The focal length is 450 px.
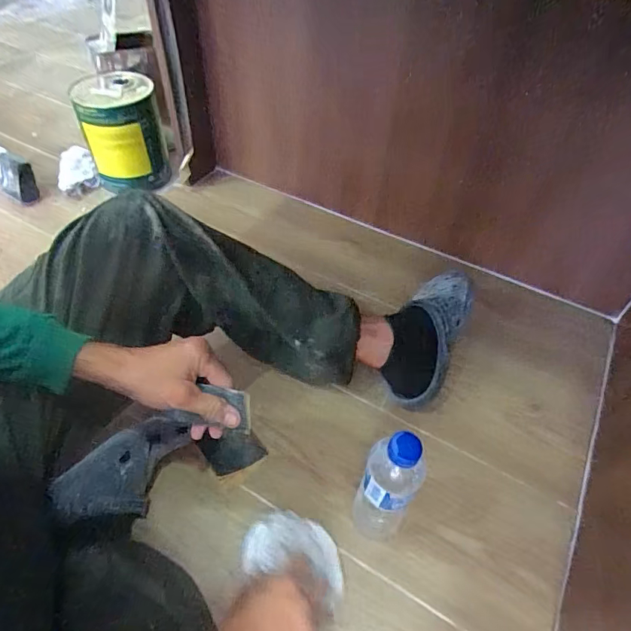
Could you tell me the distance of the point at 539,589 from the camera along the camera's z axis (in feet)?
1.727

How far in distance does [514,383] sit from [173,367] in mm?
538

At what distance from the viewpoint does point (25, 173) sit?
3.106 feet

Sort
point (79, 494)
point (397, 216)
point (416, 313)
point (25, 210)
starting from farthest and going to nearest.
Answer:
point (397, 216)
point (25, 210)
point (416, 313)
point (79, 494)

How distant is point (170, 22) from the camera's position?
2.491 ft

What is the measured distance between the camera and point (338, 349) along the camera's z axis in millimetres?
602

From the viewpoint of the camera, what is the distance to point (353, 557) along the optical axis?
21.55 inches

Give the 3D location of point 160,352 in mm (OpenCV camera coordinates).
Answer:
(-144, 34, 418)

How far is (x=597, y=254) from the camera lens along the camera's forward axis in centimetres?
86.5

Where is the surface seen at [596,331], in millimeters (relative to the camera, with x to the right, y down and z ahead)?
(491, 28, 786)

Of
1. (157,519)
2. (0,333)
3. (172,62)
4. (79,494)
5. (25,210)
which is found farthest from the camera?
(25,210)

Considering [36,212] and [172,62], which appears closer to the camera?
[172,62]

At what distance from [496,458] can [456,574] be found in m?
0.166

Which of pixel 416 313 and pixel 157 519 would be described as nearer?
pixel 157 519

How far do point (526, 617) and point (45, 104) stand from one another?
5.036ft

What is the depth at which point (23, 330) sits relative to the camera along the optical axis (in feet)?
1.310

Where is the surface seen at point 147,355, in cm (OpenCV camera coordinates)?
(-15.5, 3.7, 41.5)

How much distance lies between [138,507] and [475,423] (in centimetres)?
46.8

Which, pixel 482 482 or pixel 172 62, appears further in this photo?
pixel 172 62

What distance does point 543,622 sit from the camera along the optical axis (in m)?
0.506

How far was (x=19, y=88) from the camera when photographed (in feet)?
4.282

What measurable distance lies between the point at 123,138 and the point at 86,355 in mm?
619

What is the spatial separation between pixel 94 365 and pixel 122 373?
0.025 m
